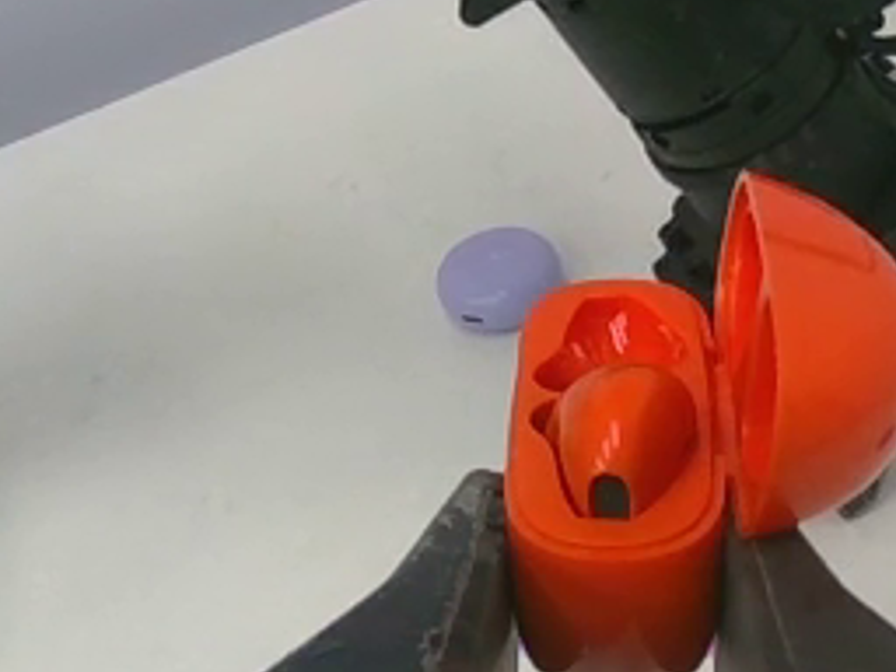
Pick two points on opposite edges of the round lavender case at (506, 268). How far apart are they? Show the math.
True size ~ 4.7 cm
Edges: (455, 319), (540, 235)
Apparent size = sqrt((540 - 455)**2 + (319 - 235)**2) = 120 px
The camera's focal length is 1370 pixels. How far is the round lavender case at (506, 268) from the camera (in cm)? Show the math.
Distance = focal length * true size / apparent size = 1370 * 4.7 / 120 = 53.7 cm
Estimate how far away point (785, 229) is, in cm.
12.7
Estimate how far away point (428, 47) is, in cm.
70.4
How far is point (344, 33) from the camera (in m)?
0.730
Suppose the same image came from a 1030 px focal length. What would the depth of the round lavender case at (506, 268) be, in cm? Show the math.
Distance = focal length * true size / apparent size = 1030 * 4.7 / 120 = 40.3 cm
